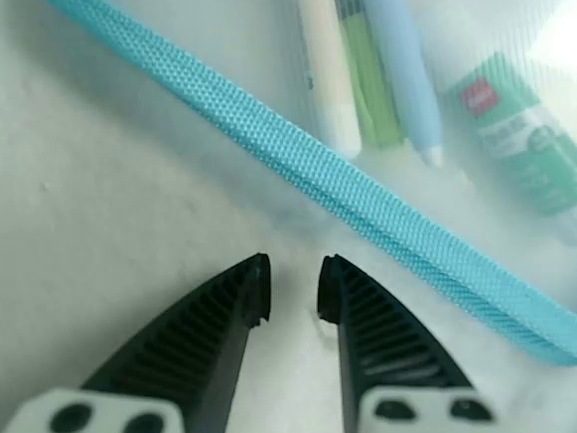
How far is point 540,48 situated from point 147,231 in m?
0.15

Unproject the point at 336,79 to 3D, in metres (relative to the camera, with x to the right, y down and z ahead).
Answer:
(0.015, -0.044, 0.143)

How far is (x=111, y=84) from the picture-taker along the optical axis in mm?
146

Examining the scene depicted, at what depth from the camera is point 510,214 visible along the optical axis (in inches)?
6.30

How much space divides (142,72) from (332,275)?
0.296ft

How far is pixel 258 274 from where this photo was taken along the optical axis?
12.5cm

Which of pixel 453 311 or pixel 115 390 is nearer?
pixel 115 390

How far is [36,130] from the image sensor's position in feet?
0.47

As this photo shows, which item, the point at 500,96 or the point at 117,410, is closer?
the point at 117,410

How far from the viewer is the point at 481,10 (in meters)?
0.16

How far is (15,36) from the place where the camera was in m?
0.14

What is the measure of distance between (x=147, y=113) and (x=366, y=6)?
8.0 centimetres

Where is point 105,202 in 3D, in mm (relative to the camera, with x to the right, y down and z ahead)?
(-58, -5, 145)

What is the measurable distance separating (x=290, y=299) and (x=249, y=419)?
0.133 ft

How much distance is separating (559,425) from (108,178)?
175 millimetres

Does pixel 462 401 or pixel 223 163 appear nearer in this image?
pixel 462 401

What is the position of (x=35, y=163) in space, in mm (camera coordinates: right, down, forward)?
(-80, -17, 142)

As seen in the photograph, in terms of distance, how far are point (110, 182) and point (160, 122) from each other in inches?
0.98

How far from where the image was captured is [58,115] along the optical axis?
144 mm

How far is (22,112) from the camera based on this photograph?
0.468 ft

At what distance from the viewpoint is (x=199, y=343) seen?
0.10m
